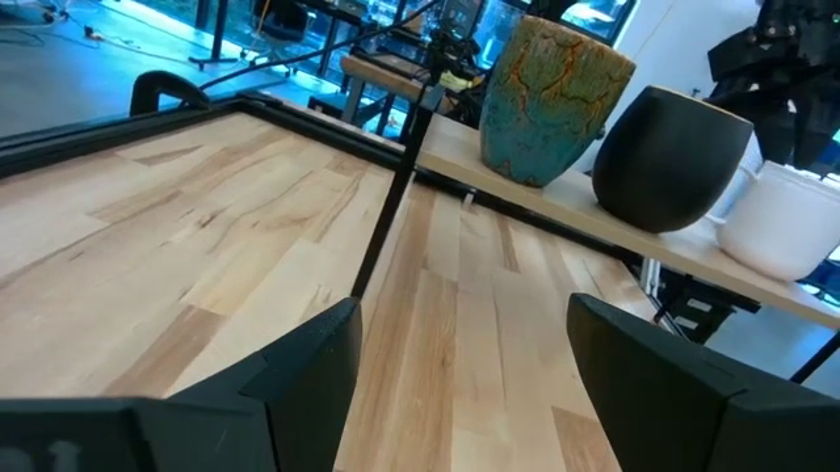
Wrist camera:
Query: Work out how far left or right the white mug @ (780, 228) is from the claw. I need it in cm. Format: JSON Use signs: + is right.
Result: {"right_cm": 29.3}
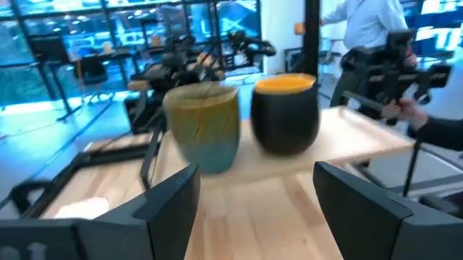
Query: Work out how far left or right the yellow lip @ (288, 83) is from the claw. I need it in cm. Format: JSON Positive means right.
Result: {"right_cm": 7.2}
